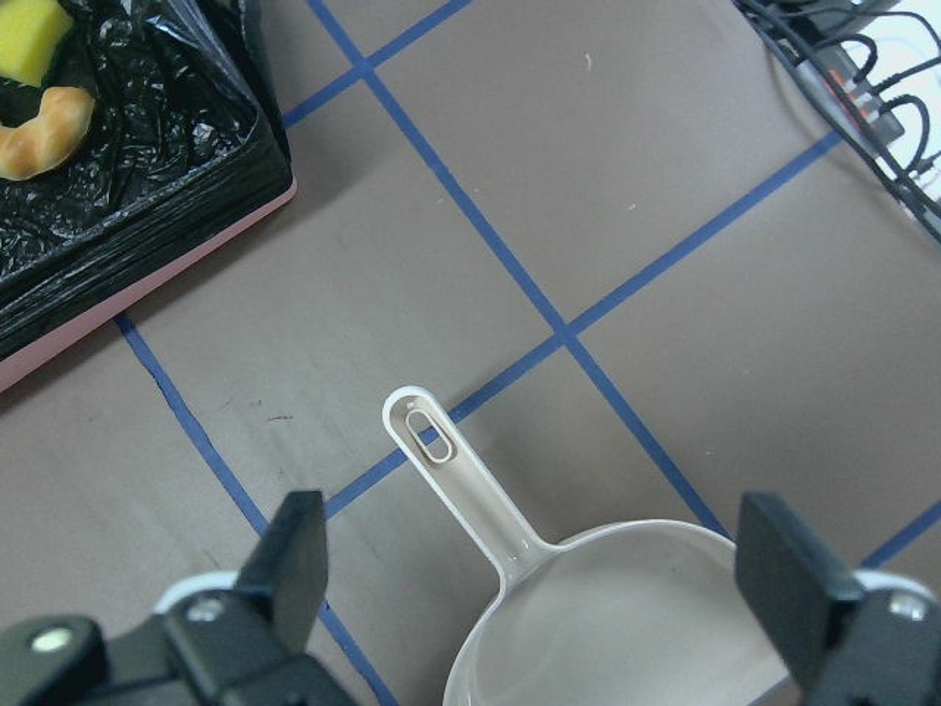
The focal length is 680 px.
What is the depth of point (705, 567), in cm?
44.0
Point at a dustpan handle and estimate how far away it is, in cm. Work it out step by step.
Location: (449, 464)
Endpoints: (392, 395), (529, 570)
Apparent span = √((529 − 392)² + (570 − 395)²) = 222 px
Real span ≈ 14.5 cm
Distance = focal length × real span ÷ apparent span = 680 × 14.5 ÷ 222 = 44.4 cm
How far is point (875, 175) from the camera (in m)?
0.476
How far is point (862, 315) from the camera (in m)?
0.460
